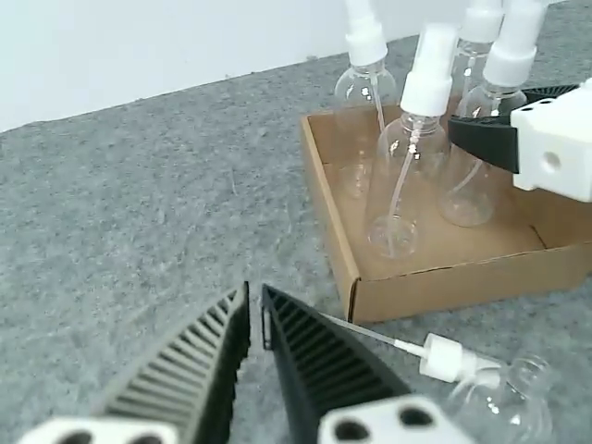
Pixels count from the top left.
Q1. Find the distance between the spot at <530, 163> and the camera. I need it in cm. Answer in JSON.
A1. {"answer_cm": 19.0}

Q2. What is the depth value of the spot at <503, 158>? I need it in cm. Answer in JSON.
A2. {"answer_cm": 20.5}

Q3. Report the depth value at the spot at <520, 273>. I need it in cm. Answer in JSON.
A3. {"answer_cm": 21.5}

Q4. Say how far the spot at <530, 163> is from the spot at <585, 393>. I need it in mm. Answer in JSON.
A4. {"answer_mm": 116}

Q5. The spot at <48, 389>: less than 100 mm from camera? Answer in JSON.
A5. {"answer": false}

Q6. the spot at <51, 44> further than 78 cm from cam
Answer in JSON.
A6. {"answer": false}

